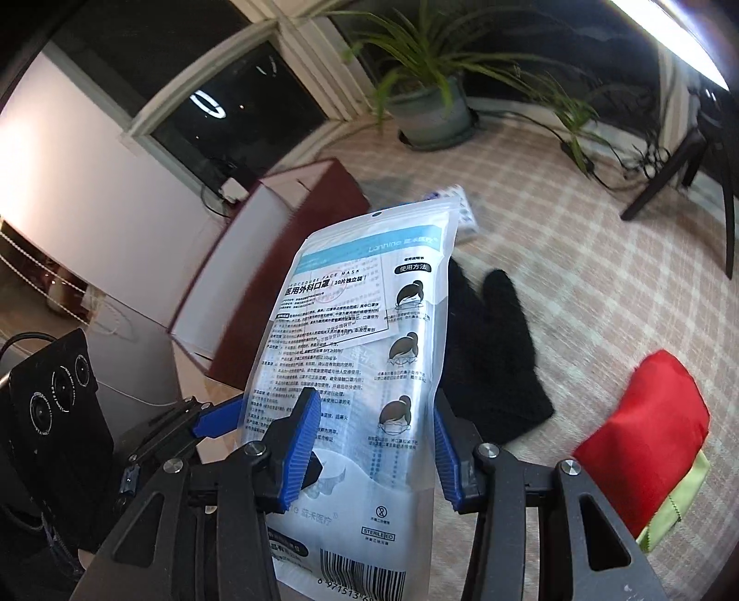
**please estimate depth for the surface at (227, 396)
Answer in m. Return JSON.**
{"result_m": 0.377}

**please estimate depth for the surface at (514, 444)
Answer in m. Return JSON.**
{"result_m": 0.195}

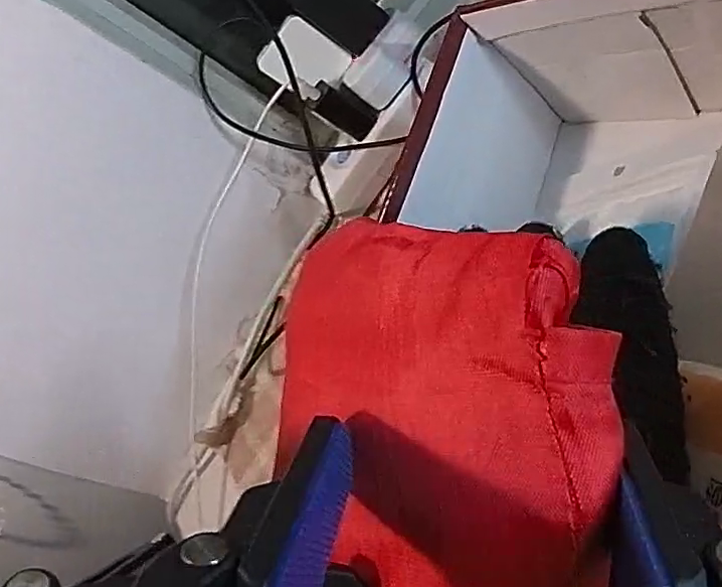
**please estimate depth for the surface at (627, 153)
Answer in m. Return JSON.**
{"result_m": 0.292}

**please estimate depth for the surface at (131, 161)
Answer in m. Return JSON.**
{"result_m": 0.381}

